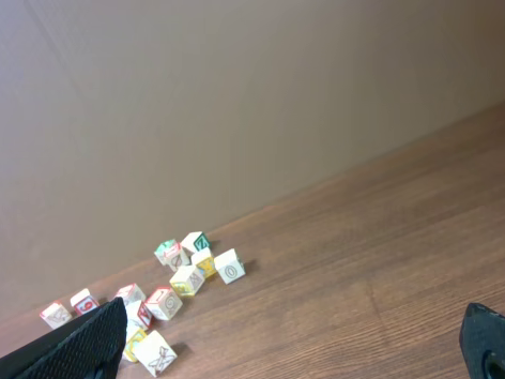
**Question:** Robot, how far forward along the tool axis is the white cube at (227, 262) from your fingertips, in cm? A rough figure will do. Just the number.
**Answer:** 31

**Question:** What is the forward (approach-axis) distance from the jaw tips to the pale cube at (163, 303), in cm? A rough figure will do. Just the number.
**Answer:** 27

**Question:** Compared with the jaws, is the white cube at (227, 262) on the left or the right?
**Answer:** left

**Question:** How far ahead, along the approach direction, is the yellow-faced cube at (203, 258) from the gripper fingers, in cm? A rough figure will do. Just the number.
**Answer:** 34

**Question:** lateral delta fingertips to the yellow-faced cube at (203, 258)
(in cm) A rough figure will do. Just the number. Use signs: + is right.
**Answer:** -13

